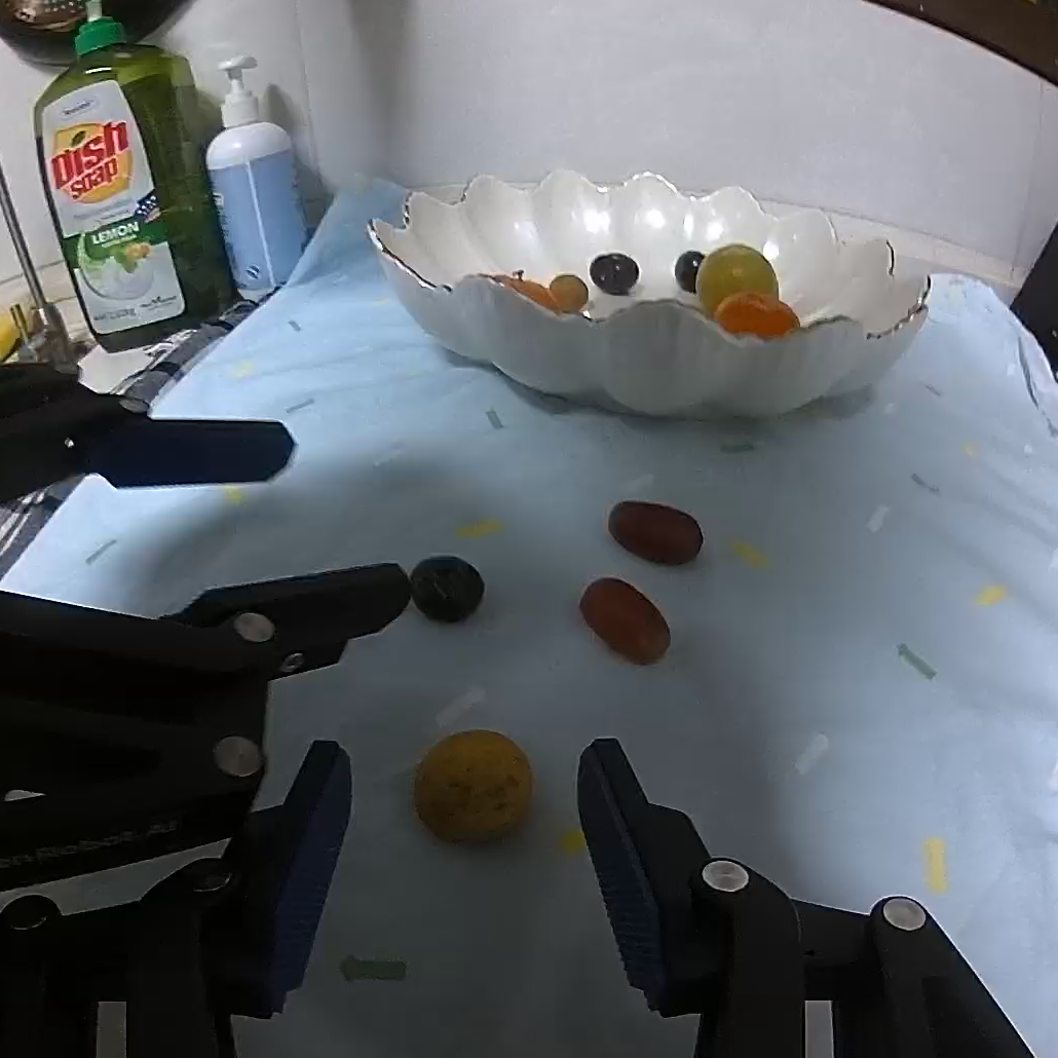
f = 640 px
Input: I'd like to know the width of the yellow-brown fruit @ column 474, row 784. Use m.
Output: The span of the yellow-brown fruit @ column 474, row 784 from edge to edge is 0.027 m.
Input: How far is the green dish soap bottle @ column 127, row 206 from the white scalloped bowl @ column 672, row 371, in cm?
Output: Between the green dish soap bottle @ column 127, row 206 and the white scalloped bowl @ column 672, row 371, the distance is 35.5 cm.
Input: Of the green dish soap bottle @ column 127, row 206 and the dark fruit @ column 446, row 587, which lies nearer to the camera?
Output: From the camera's viewpoint, the closer of the green dish soap bottle @ column 127, row 206 and the dark fruit @ column 446, row 587 is the dark fruit.
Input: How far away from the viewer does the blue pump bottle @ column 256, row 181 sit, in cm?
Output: The range from the camera to the blue pump bottle @ column 256, row 181 is 34.2 cm.
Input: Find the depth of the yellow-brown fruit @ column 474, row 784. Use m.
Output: From the viewpoint of this photo, the yellow-brown fruit @ column 474, row 784 is 0.132 m away.
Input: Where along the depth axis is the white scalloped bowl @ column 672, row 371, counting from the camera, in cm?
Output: Relative to the camera, the white scalloped bowl @ column 672, row 371 sits at a depth of 20.7 cm.
